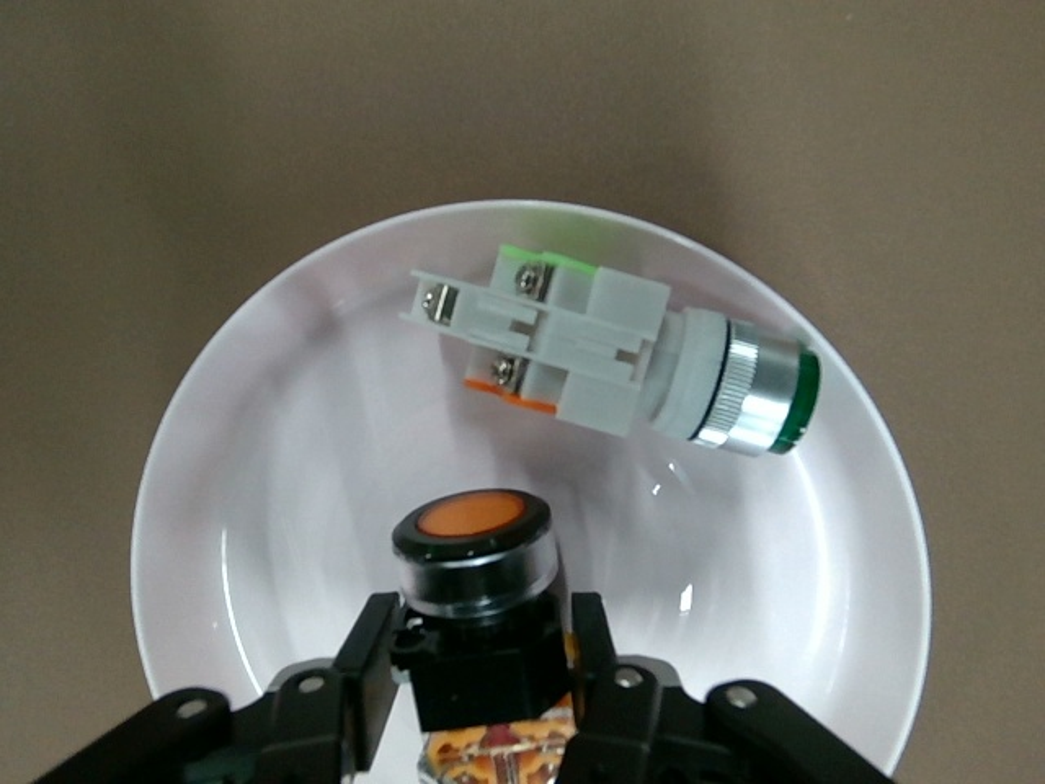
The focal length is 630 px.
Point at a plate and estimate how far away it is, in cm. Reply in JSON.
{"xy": [324, 417], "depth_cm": 16.2}
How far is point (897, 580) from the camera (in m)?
0.14
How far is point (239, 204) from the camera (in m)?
0.16
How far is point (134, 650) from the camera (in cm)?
17.6
